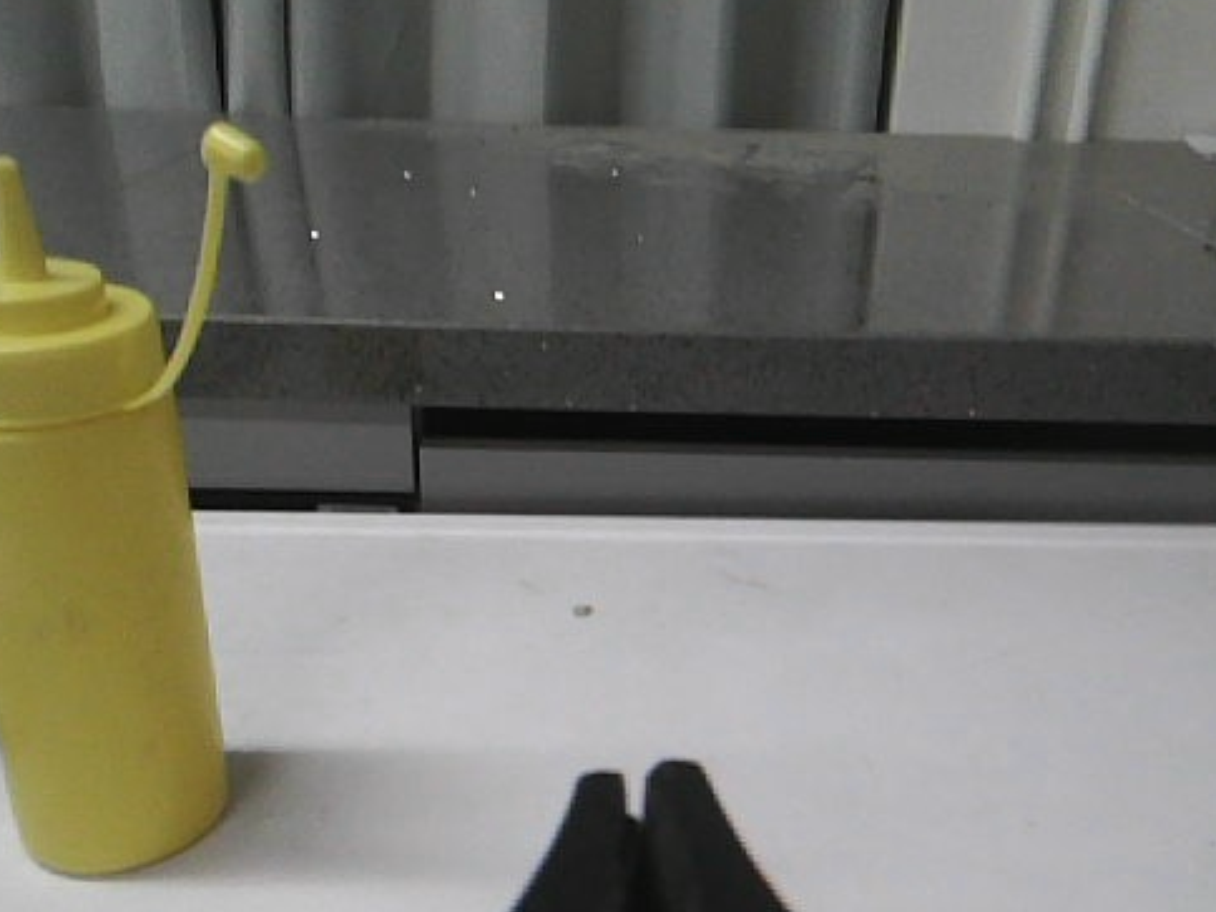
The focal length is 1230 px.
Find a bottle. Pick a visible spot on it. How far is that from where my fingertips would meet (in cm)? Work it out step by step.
Where the fingertips would meet: at (669, 863), depth ~ 11.7 cm
Bottle: at (38, 370), depth ~ 30.5 cm
Ahead = object depth - fingertip depth = 30.5 - 11.7 = 18.8 cm
Right of the fingertips ~ -15.0 cm
Down from the fingertips ~ -6.9 cm
Straight-line distance = sqrt(ahead**2 + right**2 + down**2) = sqrt(18.8**2 + (-15.0)**2 + (-6.9)**2) = 25.0 cm
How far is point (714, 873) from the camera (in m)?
0.092
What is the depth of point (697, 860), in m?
0.093
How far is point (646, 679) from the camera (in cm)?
47.7
